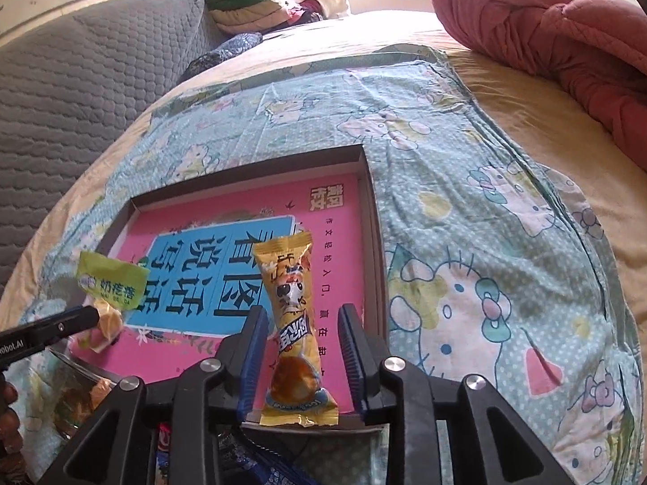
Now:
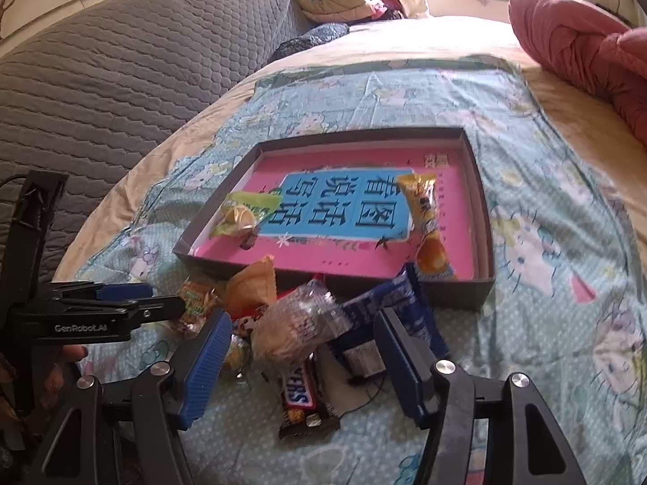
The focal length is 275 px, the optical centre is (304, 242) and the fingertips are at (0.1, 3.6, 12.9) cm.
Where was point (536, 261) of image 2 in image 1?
[473, 341]
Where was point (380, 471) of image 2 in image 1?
out of view
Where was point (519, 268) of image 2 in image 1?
[443, 363]
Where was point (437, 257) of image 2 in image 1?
[298, 383]
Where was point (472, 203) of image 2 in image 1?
[365, 269]
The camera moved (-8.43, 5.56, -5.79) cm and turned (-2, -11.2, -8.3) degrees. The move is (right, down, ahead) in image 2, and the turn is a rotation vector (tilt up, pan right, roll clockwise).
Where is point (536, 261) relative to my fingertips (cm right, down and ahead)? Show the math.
Match in image 1: (473, 341)
Lens distortion: too large to triangulate
Estimated depth ≈ 17.4 cm
Right of the camera ≈ 20.1 cm
Down from the camera ≈ 1.6 cm
Offset = (right, down, depth) − fingertips = (20.1, 1.6, 17.4) − (0.1, 3.6, 12.9) = (20.0, -2.0, 4.5) cm
Would the fingertips close on that exact spot? no
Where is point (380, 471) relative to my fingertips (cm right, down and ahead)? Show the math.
Match in image 1: out of view, so can't triangulate
Estimated depth ≈ 11.7 cm
Right of the camera ≈ 4.5 cm
Down from the camera ≈ 13.7 cm
Offset = (right, down, depth) − fingertips = (4.5, 13.7, 11.7) − (0.1, 3.6, 12.9) = (4.4, 10.1, -1.2) cm
Would the fingertips close on that exact spot? no
